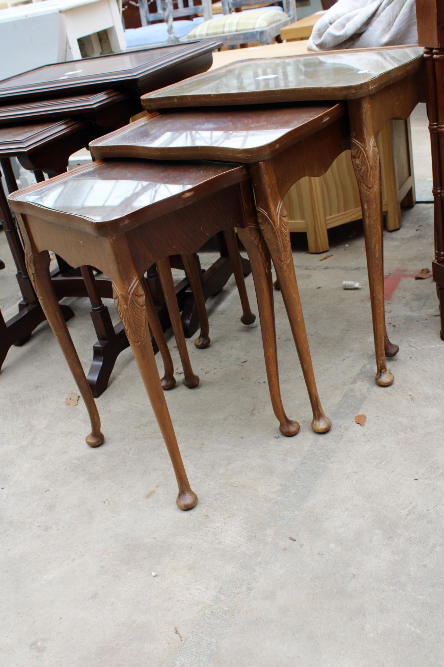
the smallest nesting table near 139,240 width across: 0.35 meters
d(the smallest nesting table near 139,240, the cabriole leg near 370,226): 0.43 meters
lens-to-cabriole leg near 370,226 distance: 1.56 meters
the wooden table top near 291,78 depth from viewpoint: 1.54 meters
